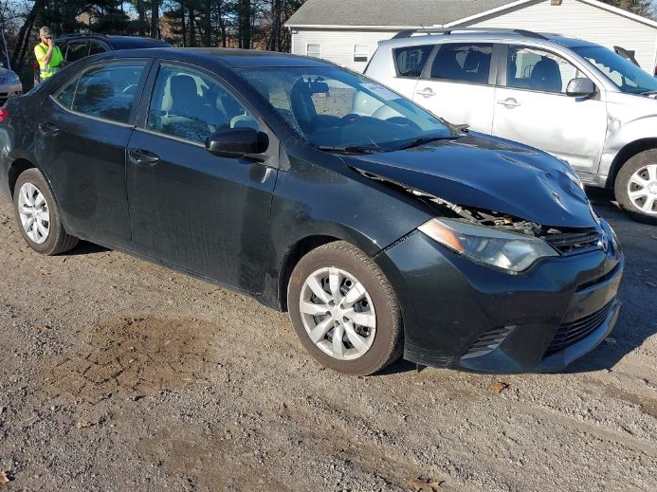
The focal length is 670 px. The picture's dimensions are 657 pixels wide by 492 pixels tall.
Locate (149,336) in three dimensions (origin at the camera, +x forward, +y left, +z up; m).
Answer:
(4.17, 1.11, -0.56)

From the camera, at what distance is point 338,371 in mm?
3706

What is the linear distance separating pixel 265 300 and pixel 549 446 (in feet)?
5.67

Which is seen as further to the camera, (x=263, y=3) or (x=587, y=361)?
(x=263, y=3)

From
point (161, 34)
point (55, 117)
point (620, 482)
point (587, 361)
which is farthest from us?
point (161, 34)

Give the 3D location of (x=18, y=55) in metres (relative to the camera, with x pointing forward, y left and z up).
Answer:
(36.15, 16.82, 10.34)

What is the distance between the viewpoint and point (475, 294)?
10.6ft

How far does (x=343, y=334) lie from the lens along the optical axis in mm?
3622

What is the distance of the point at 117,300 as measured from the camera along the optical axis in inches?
185

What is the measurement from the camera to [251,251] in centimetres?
394

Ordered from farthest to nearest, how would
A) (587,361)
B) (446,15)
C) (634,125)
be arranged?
(446,15) > (634,125) > (587,361)

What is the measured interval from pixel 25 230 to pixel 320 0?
3358 cm

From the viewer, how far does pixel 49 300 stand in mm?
4664

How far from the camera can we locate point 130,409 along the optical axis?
337cm

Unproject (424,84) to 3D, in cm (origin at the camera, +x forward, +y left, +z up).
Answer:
(827, -118, 199)

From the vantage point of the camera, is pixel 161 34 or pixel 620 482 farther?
pixel 161 34

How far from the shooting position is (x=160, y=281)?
5056mm

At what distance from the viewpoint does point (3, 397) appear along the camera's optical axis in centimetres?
344

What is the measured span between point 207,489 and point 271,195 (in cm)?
165

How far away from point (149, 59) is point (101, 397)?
7.77 ft

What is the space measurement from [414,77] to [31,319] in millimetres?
5667

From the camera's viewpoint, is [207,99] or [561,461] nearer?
[561,461]

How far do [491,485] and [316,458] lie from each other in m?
0.77
